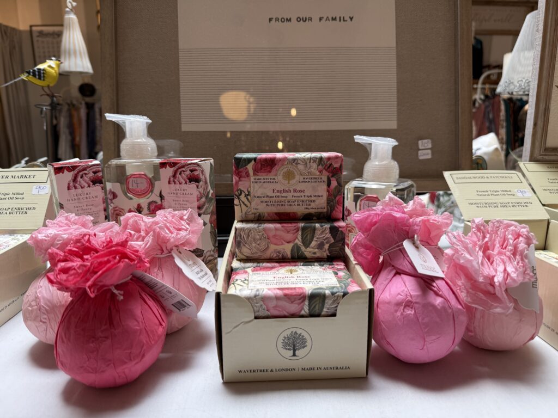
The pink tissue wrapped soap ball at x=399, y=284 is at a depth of 17.8 inches.
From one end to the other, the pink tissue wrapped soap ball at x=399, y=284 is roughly 5.6 inches.
